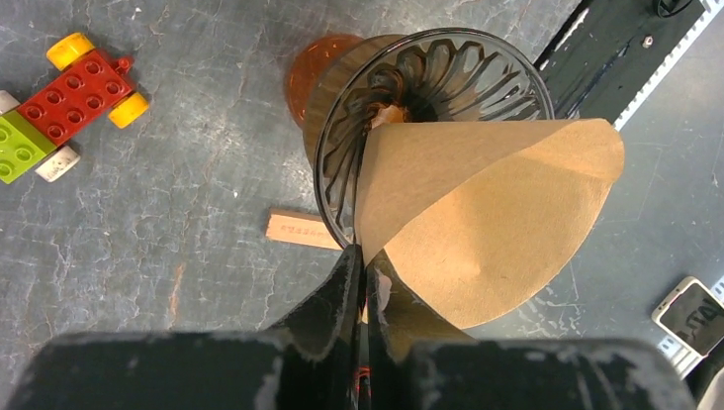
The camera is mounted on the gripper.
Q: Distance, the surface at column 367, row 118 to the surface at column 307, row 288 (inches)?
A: About 10.7 in
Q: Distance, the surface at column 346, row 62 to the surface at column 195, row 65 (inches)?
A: About 7.5 in
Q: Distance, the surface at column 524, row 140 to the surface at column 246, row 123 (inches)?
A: About 10.2 in
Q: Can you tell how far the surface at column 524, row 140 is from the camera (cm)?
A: About 13.5 cm
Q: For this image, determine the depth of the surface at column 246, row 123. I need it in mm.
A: About 344 mm
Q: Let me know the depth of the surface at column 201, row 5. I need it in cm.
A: About 30.2 cm
